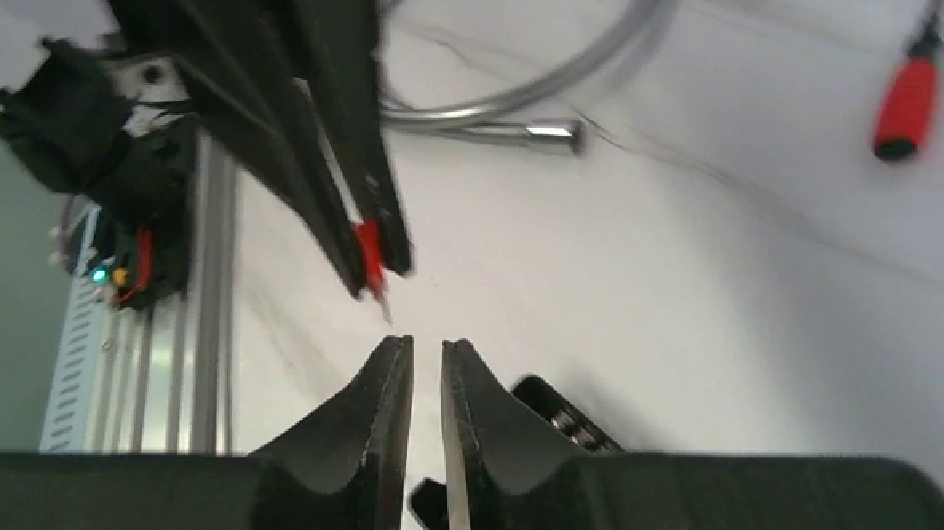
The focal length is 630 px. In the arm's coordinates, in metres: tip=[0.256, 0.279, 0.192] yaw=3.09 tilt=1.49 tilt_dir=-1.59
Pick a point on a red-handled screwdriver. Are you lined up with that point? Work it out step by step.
Red-handled screwdriver: at (906, 112)
Going straight down, the gripper lands at: (558, 523)
Error right in the picture: about 0.196 m
Error up in the picture: about 0.168 m
Picture right, in the arm's axes = (cos(yaw), sin(yaw)) = (cos(3.09), sin(3.09)) = (-0.999, 0.052)
Picture up, in the arm's axes = (-sin(yaw), cos(yaw)) = (-0.052, -0.999)
Move = error right * picture right + error up * picture up = 0.196 * (-0.999, 0.052) + 0.168 * (-0.052, -0.999) = (-0.205, -0.158) m
New position = tip + move = (0.256, 0.279) + (-0.205, -0.158) = (0.051, 0.121) m
Length of the move = sqrt((-0.205)^2 + (-0.158)^2) = 0.259 m
Lined up (within 0.02 m)? 0.259 >= 0.02, so no
